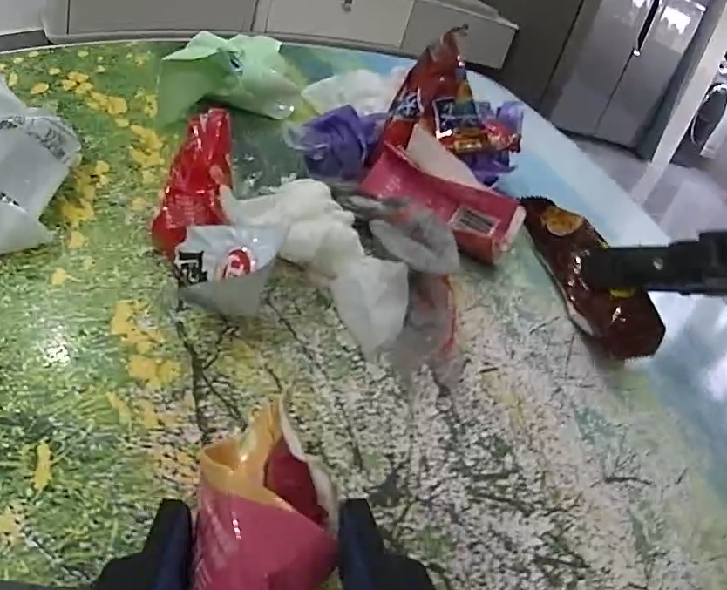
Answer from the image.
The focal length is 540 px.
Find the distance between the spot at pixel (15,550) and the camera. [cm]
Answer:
9.9
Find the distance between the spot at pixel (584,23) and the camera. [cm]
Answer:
186.7
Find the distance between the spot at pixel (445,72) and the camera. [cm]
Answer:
25.5
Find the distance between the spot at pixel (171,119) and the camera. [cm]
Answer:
27.1
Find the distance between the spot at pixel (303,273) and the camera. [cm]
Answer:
20.8
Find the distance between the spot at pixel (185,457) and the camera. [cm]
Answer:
13.5
